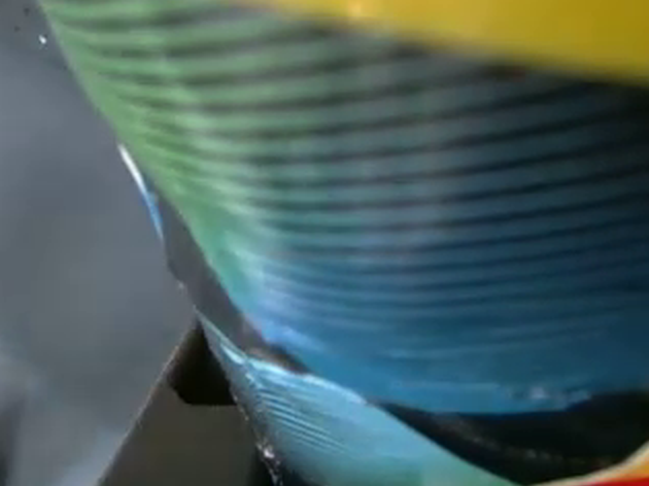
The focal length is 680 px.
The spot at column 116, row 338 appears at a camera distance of 355 millimetres.
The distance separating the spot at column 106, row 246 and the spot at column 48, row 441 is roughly 111 millimetres.
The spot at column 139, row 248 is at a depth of 389 millimetres.
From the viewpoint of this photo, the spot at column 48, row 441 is 325 millimetres away.
